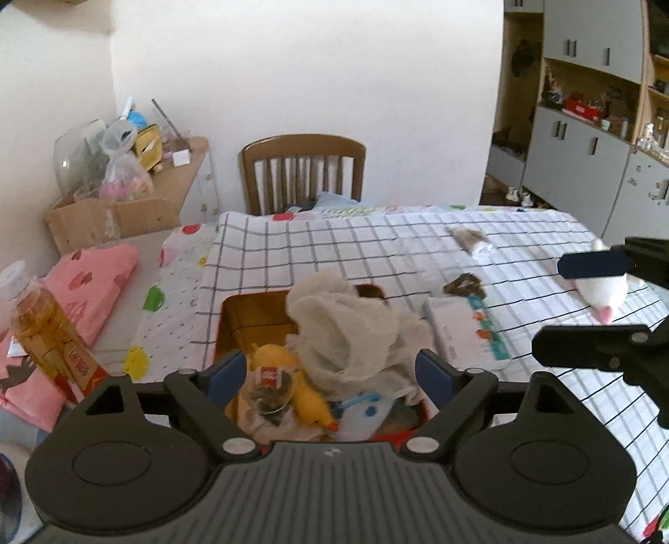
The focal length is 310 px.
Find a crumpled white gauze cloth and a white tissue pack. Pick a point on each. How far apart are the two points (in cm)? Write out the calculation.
Crumpled white gauze cloth: at (351, 331), depth ≈ 28.1 cm
White tissue pack: at (464, 331), depth ≈ 34.6 cm
Difference in the image plane ≈ 14.1 cm
Depth difference = 34.6 - 28.1 = 6.5 cm
Distance = √(difference in the image plane² + depth difference²) = √(14.1² + 6.5²) = 15.5 cm
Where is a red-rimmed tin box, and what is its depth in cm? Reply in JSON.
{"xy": [234, 311], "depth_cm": 34.2}
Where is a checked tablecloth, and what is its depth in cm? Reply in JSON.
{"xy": [375, 246], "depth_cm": 52.3}
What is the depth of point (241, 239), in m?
0.52
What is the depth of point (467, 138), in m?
1.25
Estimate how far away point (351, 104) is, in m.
1.07
